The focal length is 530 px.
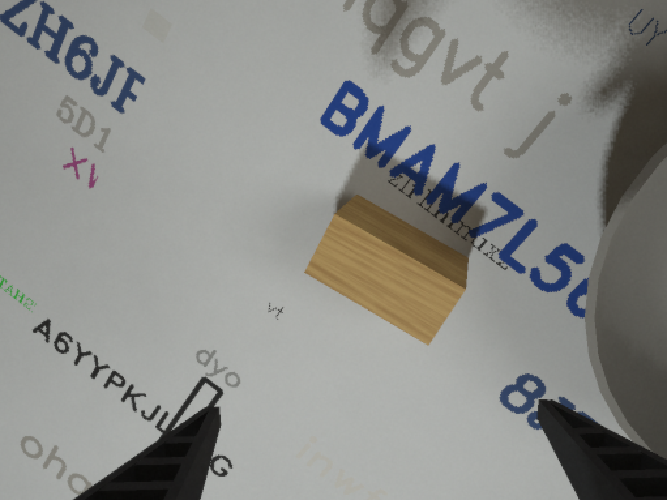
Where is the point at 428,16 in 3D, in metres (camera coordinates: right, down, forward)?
(0.037, -0.092, 0.206)

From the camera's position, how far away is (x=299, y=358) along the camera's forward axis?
0.27 meters

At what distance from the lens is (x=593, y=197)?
209 millimetres

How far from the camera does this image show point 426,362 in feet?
0.82

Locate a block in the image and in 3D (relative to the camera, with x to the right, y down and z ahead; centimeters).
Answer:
(389, 268), at (2.1, 0.7, 20.1)

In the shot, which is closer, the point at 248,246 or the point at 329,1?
the point at 329,1

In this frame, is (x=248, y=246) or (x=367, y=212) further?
(x=248, y=246)

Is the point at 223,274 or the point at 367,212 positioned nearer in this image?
the point at 367,212

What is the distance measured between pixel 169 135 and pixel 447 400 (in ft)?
0.60

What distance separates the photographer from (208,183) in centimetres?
25.2

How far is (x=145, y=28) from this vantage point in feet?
0.78

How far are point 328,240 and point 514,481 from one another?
0.15 meters

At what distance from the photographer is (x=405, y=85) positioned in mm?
216

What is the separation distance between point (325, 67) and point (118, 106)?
4.09 inches

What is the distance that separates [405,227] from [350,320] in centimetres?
5.7

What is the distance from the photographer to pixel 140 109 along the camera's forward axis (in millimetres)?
250

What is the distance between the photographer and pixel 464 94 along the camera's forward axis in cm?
21.1

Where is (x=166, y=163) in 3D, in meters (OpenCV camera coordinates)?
(-0.080, -0.041, 0.255)
